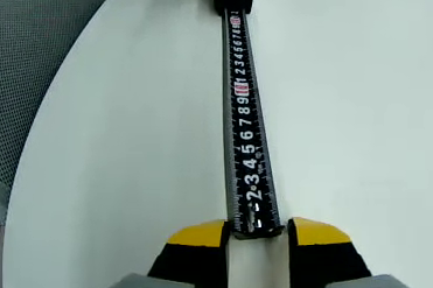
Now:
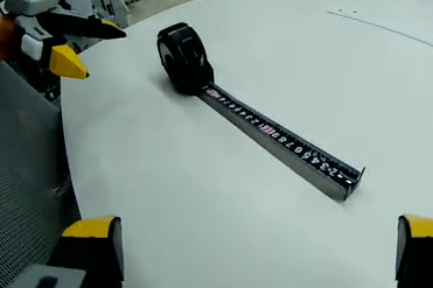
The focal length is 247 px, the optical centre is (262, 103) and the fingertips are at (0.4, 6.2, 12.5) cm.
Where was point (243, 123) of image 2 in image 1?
[227, 66]
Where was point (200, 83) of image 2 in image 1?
[233, 6]
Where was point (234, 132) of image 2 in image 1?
[216, 71]
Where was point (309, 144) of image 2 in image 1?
[264, 136]
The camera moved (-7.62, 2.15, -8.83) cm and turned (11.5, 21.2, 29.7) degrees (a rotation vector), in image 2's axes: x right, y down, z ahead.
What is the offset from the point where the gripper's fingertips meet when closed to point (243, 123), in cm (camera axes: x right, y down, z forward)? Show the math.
Same point in image 1: (227, 66)
Lens distortion: small
Without the rotation = (227, 66) rotated by (-11.5, -21.2, -29.7) degrees = (125, 164)
Parallax in x = 125 − 243 = -118 px
Pixels from centre = 125 − 262 = -137 px
Depth = (focal length × move right − pixels from centre × move ahead) / parallax = (247 × (-7.62) − (-137) × (-8.83)) / (-118) = (-1882.14 − 1209.71) / (-118) = -3091.85 / (-118) = 26.2 cm
Right of the camera = (x − centre x) × depth / focal length = (243 − 262) × 26.2 / 247 = -2.0 cm
Down from the camera = (y − centre y) × depth / focal length = (123 − 103) × 26.2 / 247 = 2.1 cm
Offset = (right, down, depth) − fingertips = (-2.0, 2.1, 26.2) − (0.4, 6.2, 12.5) = (-2.4, -4.1, 13.7) cm
Between the fingers? no
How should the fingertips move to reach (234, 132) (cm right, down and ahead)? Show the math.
Same point in image 1: (216, 71)
Lens distortion: small
Without the rotation = (216, 71) rotated by (-11.5, -21.2, -29.7) degrees = (114, 176)
Parallax in x = 114 − 234 = -120 px
Pixels from centre = 114 − 262 = -148 px
Depth = (focal length × move right − pixels from centre × move ahead) / parallax = (247 × (-7.62) − (-148) × (-8.83)) / (-120) = (-1882.14 − 1306.84) / (-120) = -3188.98 / (-120) = 26.6 cm
Right of the camera = (x − centre x) × depth / focal length = (234 − 262) × 26.6 / 247 = -3.0 cm
Down from the camera = (y − centre y) × depth / focal length = (132 − 103) × 26.6 / 247 = 3.1 cm
Offset = (right, down, depth) − fingertips = (-3.0, 3.1, 26.6) − (0.4, 6.2, 12.5) = (-3.4, -3.1, 14.1) cm
Between the fingers? no
